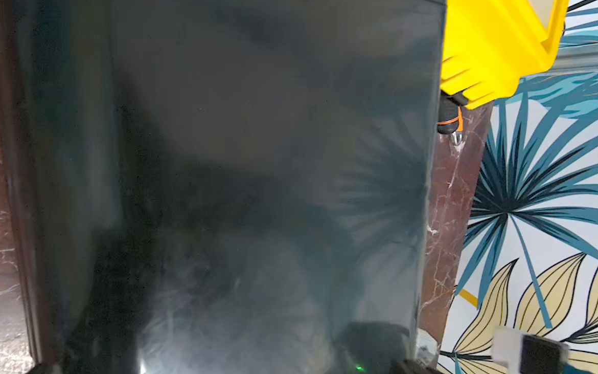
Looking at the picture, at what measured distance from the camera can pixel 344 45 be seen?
0.134 meters

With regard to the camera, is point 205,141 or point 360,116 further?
point 360,116

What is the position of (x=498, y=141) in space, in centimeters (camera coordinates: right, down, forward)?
(39.8, -9.0, 82.0)

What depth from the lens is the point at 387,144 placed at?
0.163m

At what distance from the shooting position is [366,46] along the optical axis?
0.142 meters

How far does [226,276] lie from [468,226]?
0.817m

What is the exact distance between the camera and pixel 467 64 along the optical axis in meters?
0.287

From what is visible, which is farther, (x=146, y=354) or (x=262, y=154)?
(x=262, y=154)

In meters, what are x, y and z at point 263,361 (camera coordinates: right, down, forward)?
(-0.013, 0.057, 0.121)

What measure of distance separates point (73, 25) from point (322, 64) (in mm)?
83

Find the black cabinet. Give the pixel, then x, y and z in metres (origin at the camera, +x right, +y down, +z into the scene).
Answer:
(239, 141), at (-0.019, -0.013, 0.104)

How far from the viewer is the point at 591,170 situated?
0.724 m

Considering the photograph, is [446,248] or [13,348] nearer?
[13,348]

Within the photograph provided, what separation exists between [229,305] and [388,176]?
0.093 m

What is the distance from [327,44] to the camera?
128 mm

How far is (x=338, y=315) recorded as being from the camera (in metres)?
0.150

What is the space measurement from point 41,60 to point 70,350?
67mm

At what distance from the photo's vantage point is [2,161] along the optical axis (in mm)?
187
